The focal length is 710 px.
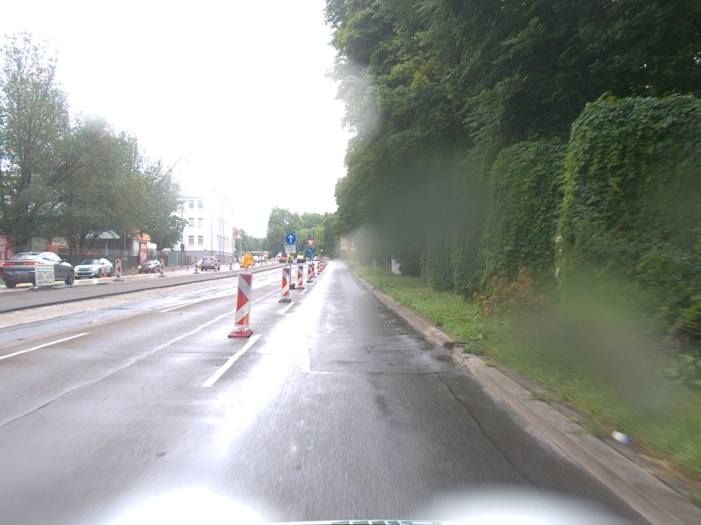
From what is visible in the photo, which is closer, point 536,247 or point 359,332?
point 359,332

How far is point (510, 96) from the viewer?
1868cm

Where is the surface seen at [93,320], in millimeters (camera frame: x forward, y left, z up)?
(17658, 6411, -1374)

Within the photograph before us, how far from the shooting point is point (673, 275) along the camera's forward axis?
9.93 meters

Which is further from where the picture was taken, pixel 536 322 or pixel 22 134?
pixel 22 134

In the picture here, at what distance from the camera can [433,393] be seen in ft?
27.2

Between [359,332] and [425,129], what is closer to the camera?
[359,332]

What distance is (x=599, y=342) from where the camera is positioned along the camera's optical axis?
36.9 ft

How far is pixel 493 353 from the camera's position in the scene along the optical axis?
425 inches

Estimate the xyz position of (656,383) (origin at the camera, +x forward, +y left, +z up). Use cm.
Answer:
(730, -316, -119)

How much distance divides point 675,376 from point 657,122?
678 centimetres

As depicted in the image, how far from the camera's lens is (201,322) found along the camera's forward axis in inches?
681

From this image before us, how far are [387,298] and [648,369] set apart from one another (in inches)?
761

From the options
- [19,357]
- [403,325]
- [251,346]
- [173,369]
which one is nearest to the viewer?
[173,369]

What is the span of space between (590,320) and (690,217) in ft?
7.34

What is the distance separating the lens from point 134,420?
22.2ft

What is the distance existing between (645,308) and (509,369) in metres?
2.92

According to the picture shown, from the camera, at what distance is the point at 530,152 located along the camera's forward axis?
18.1 metres

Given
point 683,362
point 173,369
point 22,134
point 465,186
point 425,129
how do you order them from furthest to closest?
1. point 22,134
2. point 425,129
3. point 465,186
4. point 173,369
5. point 683,362

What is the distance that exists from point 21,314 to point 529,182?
13787mm

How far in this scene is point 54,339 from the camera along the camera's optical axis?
1328cm

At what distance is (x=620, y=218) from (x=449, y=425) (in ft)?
26.4

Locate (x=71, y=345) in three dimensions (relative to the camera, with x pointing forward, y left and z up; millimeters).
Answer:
(12294, 4843, -1385)
